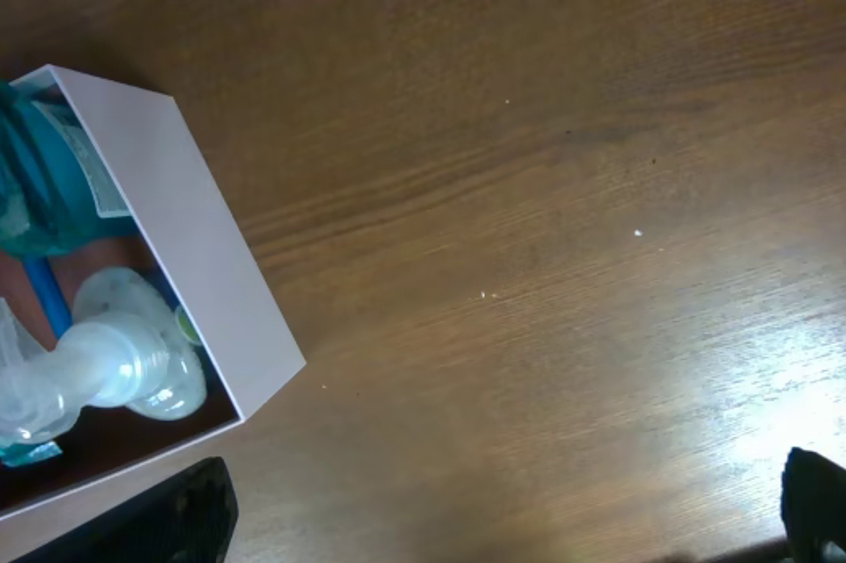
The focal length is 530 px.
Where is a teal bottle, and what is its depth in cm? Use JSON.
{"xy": [43, 190], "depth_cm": 22.6}
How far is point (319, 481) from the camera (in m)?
0.383
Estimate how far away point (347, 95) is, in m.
0.330
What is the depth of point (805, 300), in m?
0.350
